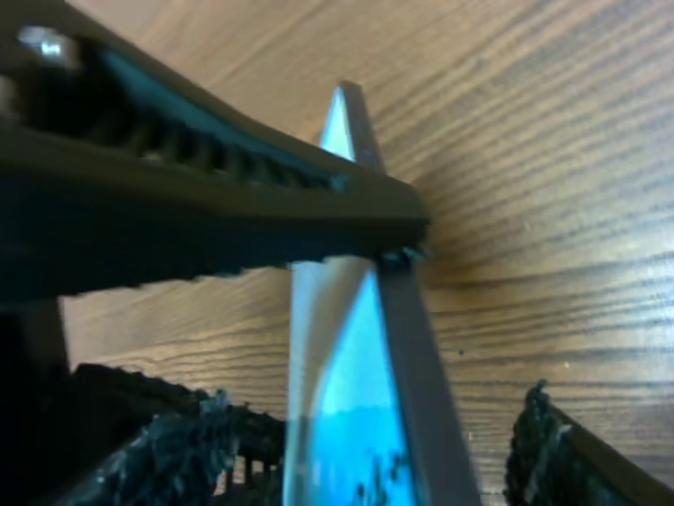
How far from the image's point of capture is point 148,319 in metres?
0.378

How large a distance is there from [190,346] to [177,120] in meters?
0.275

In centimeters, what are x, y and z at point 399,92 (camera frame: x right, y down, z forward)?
(3.4, -8.7, 24.5)

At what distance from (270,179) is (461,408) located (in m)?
0.147

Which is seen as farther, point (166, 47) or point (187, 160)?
point (166, 47)

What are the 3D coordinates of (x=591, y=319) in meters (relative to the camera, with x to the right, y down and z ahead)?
(0.092, 0.024, 0.157)

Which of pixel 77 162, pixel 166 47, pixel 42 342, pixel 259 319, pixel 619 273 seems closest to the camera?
pixel 77 162

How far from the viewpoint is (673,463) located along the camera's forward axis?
0.133 meters

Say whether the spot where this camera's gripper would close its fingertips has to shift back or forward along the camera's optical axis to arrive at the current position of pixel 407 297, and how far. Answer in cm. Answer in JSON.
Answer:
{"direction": "back", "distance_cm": 2.5}

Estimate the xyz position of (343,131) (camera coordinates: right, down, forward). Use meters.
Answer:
(0.002, -0.036, 0.137)

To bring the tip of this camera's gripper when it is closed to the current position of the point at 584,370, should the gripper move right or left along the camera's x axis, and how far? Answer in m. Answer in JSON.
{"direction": "right", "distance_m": 0.081}

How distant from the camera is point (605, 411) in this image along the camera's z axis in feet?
0.487

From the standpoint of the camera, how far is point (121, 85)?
7.8 cm

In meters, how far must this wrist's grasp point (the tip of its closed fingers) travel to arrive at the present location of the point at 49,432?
0.086

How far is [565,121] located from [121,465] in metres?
0.187

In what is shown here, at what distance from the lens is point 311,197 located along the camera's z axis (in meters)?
0.067

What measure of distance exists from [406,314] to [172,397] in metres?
0.097

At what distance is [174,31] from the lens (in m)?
0.475

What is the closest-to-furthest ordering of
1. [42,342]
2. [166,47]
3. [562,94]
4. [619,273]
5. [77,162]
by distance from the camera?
[77,162]
[42,342]
[619,273]
[562,94]
[166,47]

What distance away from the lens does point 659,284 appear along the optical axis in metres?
0.145

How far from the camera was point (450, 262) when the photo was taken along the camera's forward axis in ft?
0.663

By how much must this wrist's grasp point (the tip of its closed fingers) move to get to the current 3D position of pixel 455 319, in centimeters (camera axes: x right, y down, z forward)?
(4.4, -0.6, 9.9)

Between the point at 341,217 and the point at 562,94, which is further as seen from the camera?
the point at 562,94

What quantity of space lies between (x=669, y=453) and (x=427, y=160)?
15.2 centimetres

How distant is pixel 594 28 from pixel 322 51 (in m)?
0.172

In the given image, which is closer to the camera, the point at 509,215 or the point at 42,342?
the point at 42,342

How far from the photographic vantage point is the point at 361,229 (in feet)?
0.227
